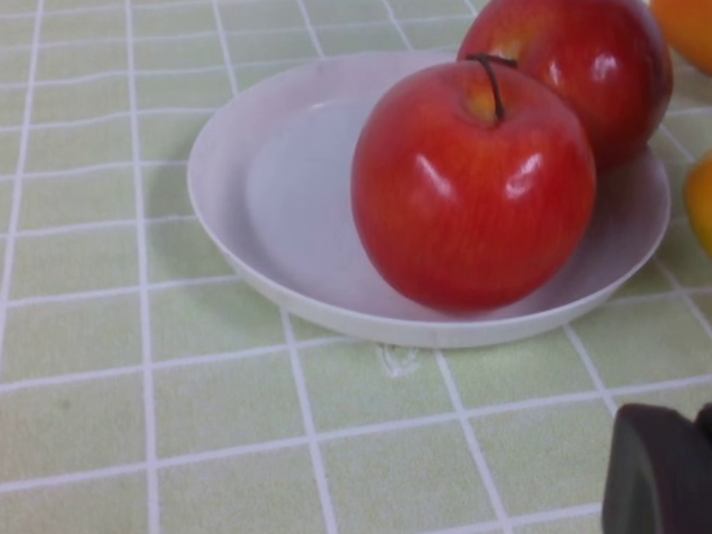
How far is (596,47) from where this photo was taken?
1.000 feet

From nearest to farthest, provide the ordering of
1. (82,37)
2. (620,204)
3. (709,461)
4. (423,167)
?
1. (709,461)
2. (423,167)
3. (620,204)
4. (82,37)

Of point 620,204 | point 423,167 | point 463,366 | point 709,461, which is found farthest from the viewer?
point 620,204

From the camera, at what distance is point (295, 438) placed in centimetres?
26.2

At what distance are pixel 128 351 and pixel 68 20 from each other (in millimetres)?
258

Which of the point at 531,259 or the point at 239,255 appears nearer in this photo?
the point at 531,259

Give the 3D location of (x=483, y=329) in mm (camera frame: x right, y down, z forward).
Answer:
(41, 20, 274)

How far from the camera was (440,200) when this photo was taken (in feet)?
0.84

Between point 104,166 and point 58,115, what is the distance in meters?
0.05

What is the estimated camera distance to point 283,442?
261 millimetres

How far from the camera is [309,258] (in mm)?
324

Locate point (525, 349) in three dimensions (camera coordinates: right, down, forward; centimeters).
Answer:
(5.8, 2.8, 29.1)

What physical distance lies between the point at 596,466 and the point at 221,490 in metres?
0.11

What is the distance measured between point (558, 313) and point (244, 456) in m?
0.11

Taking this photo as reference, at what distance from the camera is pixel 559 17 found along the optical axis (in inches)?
12.20

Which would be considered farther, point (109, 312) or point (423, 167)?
point (109, 312)

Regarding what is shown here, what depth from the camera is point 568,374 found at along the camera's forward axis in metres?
0.28

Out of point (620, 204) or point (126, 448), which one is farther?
point (620, 204)

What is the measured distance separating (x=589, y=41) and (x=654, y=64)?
0.03 m

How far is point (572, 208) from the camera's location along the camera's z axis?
0.874 feet

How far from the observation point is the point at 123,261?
324 millimetres

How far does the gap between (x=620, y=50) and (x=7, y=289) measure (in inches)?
9.27

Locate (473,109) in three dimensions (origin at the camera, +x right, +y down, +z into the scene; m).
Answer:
(0.036, -0.048, 0.262)
